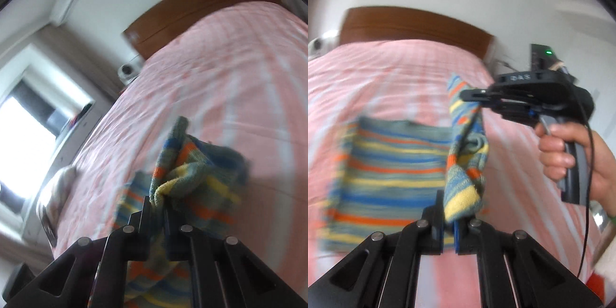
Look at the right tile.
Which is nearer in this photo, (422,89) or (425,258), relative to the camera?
(425,258)

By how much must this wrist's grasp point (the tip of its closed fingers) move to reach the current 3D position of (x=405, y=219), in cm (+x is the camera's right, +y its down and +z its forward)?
(-5.4, 4.2, 2.5)

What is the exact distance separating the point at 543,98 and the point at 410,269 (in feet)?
0.579

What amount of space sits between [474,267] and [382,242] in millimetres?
144

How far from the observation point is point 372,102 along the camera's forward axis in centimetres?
31.4

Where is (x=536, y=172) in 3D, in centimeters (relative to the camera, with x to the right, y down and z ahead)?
(21.8, 5.3, 38.4)

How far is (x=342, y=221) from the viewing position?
11.2 centimetres

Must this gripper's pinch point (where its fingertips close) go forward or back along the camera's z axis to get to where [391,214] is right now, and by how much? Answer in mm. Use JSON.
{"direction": "forward", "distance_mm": 21}

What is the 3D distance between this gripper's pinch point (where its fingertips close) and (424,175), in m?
0.098

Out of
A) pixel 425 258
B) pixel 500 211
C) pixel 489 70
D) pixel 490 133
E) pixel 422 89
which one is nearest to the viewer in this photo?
pixel 425 258

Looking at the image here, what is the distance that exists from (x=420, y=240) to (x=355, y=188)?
144 millimetres

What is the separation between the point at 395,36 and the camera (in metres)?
0.997

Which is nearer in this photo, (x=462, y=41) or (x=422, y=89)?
(x=422, y=89)

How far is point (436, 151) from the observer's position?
27.3 centimetres

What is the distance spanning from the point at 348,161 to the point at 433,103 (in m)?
0.320

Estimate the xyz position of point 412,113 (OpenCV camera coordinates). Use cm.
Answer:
(-12.3, -10.3, 34.4)

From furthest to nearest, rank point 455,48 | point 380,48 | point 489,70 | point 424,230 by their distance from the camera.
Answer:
1. point 489,70
2. point 455,48
3. point 380,48
4. point 424,230

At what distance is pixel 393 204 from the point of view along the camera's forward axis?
161 millimetres

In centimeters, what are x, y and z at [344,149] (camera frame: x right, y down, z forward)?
(-19.0, -0.8, 18.3)

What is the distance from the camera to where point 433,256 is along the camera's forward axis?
13.7 cm

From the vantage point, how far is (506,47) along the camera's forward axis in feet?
4.888

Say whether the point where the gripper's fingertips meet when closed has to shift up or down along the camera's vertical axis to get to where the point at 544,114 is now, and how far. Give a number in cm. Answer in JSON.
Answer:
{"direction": "up", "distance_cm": 8.4}

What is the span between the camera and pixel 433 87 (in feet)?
1.857

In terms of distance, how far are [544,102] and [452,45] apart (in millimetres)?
1499

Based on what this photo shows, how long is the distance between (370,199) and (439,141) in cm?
18.8

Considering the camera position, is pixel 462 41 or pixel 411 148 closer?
pixel 411 148

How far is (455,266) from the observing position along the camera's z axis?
0.447 feet
